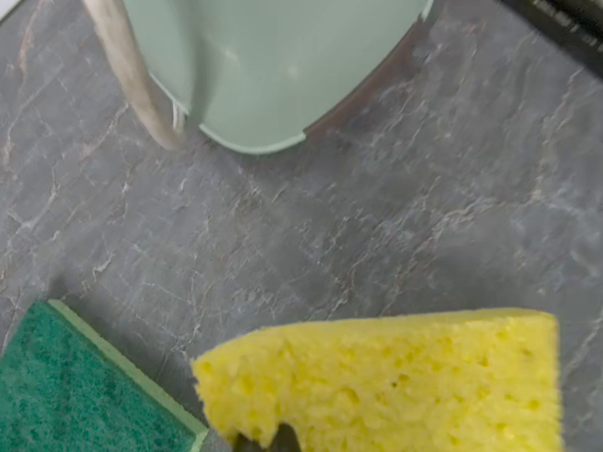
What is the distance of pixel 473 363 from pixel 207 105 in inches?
4.80

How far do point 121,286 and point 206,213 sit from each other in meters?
0.060

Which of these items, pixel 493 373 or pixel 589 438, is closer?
pixel 493 373

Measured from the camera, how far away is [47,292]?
0.769 feet

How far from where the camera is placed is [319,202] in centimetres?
20.2

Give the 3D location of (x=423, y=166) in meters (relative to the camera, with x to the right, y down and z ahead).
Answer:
(0.054, -0.025, 0.194)

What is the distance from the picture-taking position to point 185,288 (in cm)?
21.1

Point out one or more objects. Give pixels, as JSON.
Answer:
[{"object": "yellow sponge", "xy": [424, 419]}]

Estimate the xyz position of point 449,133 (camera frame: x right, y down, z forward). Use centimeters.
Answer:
(6.5, -3.9, 19.4)

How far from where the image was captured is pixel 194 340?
20.3 cm

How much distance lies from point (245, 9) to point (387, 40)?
79mm

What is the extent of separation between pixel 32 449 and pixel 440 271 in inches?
7.96

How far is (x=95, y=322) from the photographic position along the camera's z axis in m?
0.221

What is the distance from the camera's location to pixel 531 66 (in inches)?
7.52

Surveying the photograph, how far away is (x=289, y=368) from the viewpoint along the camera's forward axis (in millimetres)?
93

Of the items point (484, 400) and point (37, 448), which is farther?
point (37, 448)

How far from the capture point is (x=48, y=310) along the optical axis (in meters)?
0.208
